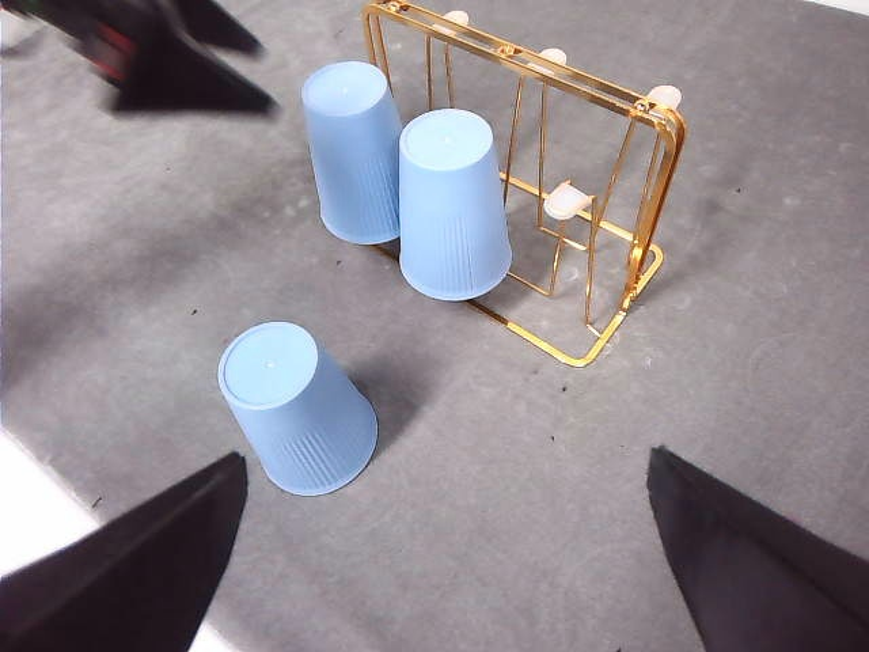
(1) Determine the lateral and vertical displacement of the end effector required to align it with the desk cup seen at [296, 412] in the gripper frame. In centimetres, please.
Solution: left 8.2 centimetres; down 9.5 centimetres
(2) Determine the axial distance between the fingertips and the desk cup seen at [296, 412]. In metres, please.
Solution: 0.192 metres
